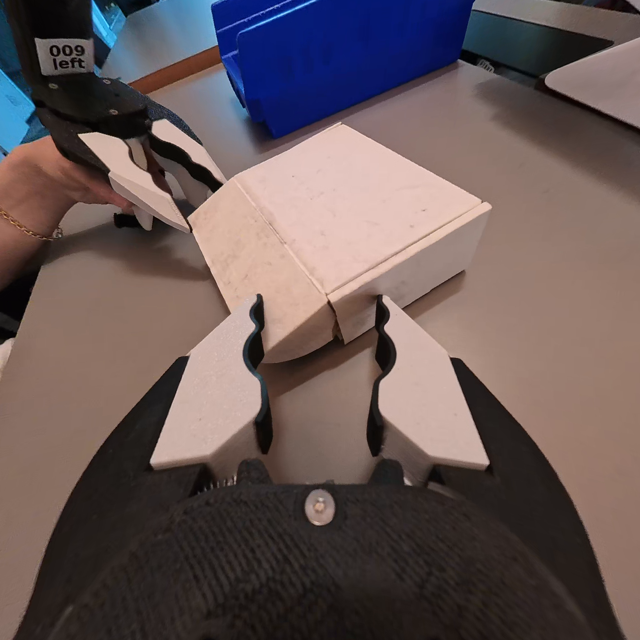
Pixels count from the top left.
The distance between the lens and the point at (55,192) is 27.0 centimetres.
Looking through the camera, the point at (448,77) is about 33.7 centimetres away.
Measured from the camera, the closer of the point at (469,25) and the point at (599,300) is the point at (599,300).
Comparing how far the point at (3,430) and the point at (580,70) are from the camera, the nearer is the point at (3,430).
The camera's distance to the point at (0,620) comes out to 14.2 centimetres.
